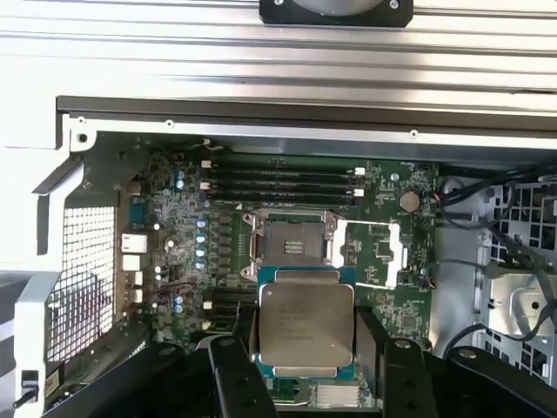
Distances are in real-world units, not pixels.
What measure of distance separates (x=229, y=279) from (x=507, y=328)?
0.806 feet

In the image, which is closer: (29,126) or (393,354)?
(393,354)

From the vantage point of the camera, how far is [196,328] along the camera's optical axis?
350mm

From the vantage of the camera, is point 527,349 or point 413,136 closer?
point 413,136

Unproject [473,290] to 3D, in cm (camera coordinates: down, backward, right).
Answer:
(8.3, -36.8, 21.0)

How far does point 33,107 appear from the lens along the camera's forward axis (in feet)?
0.632

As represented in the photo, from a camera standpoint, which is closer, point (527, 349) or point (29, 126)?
point (29, 126)

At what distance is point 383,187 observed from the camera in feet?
1.136

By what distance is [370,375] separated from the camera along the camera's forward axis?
12.5 centimetres

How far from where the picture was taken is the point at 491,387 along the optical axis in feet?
0.317

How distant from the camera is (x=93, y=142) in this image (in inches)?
7.73

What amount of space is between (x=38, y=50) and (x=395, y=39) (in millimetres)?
199

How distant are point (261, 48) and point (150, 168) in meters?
0.198

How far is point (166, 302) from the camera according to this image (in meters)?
0.347

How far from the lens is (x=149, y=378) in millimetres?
90

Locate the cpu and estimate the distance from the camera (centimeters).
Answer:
[307,325], 15.6 centimeters

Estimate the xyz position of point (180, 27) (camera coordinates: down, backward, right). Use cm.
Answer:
(-10.3, -18.9, -5.5)

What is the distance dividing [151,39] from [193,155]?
158 mm
